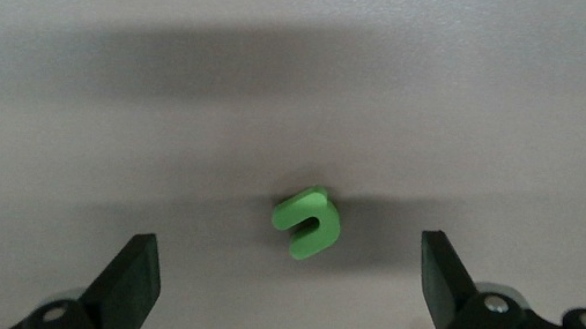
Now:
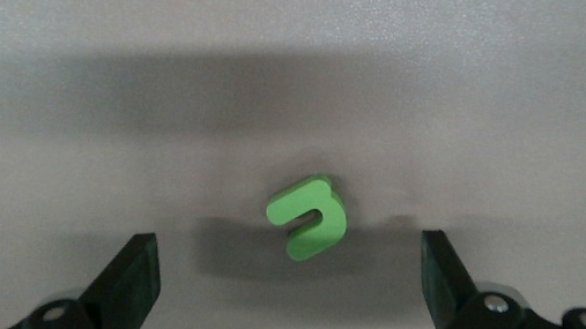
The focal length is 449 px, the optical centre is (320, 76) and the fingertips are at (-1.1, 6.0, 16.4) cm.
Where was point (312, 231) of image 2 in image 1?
[311, 235]
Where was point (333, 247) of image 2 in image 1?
[329, 247]
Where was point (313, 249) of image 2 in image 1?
[312, 250]
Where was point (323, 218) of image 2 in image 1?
[320, 224]
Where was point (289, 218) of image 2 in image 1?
[290, 225]
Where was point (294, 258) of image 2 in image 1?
[295, 256]
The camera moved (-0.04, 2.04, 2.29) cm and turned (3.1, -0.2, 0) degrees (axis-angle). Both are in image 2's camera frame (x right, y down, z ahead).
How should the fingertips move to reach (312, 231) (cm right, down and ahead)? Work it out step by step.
In image 1: (311, 235)
Lens distortion: small
Without the rotation = (311, 235) rotated by (-3.1, 0.2, 0) degrees = (312, 263)
Disparity in y = 263 - 231 = 32 px
Pixels from centre = 263 - 76 = 187 px
Depth = (focal length * move down - pixels from centre * move ahead) / disparity = (449 * 2.04 - 187 * 2.29) / 32 = (915.96 - 428.23) / 32 = 487.73 / 32 = 15.2 cm
Right of the camera = (x - centre x) * depth / focal length = (312 - 320) * 15.2 / 449 = -0.3 cm
Down from the camera = (y - centre y) * depth / focal length = (231 - 76) * 15.2 / 449 = 5.2 cm
Offset = (right, down, depth) - fingertips = (-0.3, 5.2, 15.2) - (-1.1, 6.0, 16.4) = (0.8, -0.8, -1.2) cm
Would closing now pinch that exact spot? yes
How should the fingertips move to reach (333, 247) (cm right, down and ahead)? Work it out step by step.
In image 1: (329, 247)
Lens distortion: small
Without the rotation = (329, 247) rotated by (-3.1, 0.2, 0) degrees = (331, 275)
Disparity in y = 275 - 247 = 28 px
Pixels from centre = 275 - 76 = 199 px
Depth = (focal length * move down - pixels from centre * move ahead) / disparity = (449 * 2.04 - 199 * 2.29) / 28 = (915.96 - 455.71) / 28 = 460.25 / 28 = 16.4 cm
Right of the camera = (x - centre x) * depth / focal length = (333 - 320) * 16.4 / 449 = 0.5 cm
Down from the camera = (y - centre y) * depth / focal length = (247 - 76) * 16.4 / 449 = 6.2 cm
Offset = (right, down, depth) - fingertips = (0.5, 6.2, 16.4) - (-1.1, 6.0, 16.4) = (1.6, 0.2, 0.0) cm
Would closing now pinch that exact spot? yes
